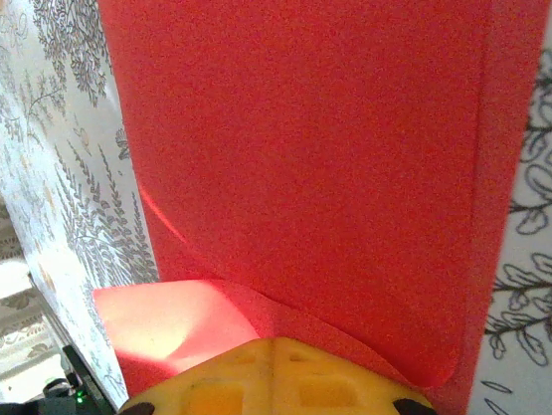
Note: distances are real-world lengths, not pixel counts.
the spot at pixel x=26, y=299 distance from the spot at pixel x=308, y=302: 691 millimeters
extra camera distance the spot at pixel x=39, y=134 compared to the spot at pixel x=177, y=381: 153 millimeters
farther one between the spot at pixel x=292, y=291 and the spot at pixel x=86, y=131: the spot at pixel x=86, y=131
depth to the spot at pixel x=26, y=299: 619 millimeters
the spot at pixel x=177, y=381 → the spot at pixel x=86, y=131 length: 121 millimeters
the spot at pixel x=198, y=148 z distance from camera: 94 millimeters
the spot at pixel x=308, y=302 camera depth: 81 millimeters
